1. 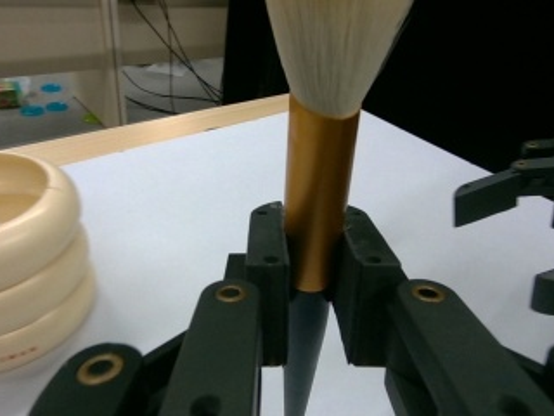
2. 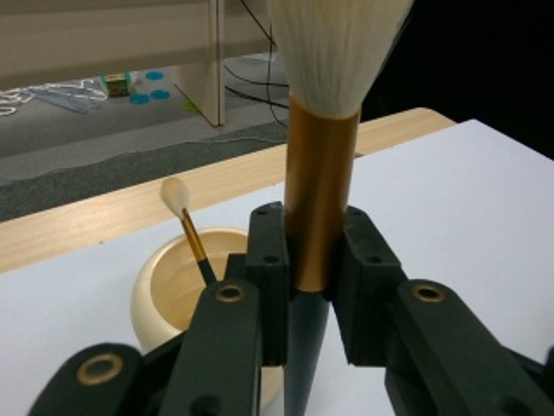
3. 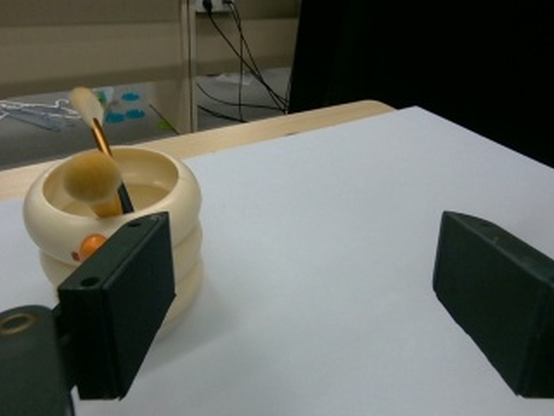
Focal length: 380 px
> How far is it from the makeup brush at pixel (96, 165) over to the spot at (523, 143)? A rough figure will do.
approximately 1.1 m
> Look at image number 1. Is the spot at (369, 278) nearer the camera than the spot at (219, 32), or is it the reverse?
the spot at (369, 278)
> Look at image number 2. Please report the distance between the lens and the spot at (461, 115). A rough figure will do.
approximately 1.2 m
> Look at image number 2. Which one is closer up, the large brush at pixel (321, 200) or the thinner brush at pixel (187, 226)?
the large brush
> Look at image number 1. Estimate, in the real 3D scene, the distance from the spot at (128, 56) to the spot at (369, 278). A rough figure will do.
approximately 1.7 m
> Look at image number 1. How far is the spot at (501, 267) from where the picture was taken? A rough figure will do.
approximately 0.4 m
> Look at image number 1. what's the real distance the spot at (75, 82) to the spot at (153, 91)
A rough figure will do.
approximately 0.4 m
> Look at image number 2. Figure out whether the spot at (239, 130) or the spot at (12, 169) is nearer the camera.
the spot at (12, 169)
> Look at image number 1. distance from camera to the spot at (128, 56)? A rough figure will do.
approximately 1.6 m
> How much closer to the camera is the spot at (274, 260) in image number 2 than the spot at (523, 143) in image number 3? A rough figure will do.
0.9 m
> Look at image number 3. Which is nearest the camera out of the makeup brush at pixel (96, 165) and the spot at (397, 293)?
the makeup brush at pixel (96, 165)
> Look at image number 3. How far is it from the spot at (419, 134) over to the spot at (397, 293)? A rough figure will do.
approximately 0.3 m
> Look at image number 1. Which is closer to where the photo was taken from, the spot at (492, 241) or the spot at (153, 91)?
the spot at (492, 241)
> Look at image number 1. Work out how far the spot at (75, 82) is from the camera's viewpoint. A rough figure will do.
approximately 1.9 m
